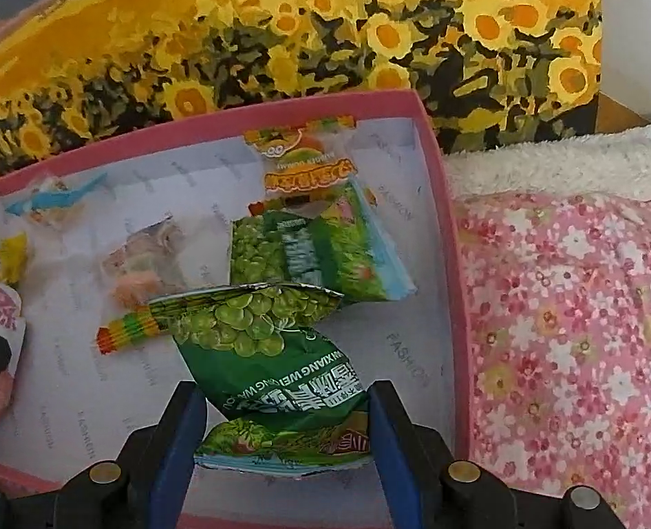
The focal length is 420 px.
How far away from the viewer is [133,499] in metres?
0.066

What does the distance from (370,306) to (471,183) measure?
76 mm

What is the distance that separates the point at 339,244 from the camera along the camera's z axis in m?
0.142

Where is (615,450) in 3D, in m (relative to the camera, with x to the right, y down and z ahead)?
(0.104, 0.063, 0.113)

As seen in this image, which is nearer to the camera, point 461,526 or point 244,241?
point 461,526

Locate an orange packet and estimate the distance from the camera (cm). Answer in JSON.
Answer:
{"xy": [308, 165], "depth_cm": 17.3}

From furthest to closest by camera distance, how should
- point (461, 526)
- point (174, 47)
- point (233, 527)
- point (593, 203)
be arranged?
point (174, 47) → point (593, 203) → point (233, 527) → point (461, 526)

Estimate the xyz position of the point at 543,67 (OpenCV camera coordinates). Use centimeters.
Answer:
(11.1, -9.9, 17.6)

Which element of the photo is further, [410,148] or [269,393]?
[410,148]

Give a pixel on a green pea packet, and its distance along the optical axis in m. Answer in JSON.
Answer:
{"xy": [281, 364], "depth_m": 0.114}

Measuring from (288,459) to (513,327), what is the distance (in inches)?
3.65

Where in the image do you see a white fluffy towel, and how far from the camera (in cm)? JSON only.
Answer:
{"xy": [632, 151], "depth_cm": 17.4}

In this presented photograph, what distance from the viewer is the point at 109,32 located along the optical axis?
0.556 feet

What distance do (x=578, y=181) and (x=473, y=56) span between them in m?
0.076

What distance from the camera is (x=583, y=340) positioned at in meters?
0.134

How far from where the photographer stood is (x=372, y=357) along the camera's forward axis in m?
0.148

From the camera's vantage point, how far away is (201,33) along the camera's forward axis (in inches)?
6.84

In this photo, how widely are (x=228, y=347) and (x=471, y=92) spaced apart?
0.544 feet

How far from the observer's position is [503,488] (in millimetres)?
70

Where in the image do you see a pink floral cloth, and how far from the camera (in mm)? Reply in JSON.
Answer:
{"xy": [632, 371], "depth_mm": 123}

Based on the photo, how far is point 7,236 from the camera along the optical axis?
0.223 meters
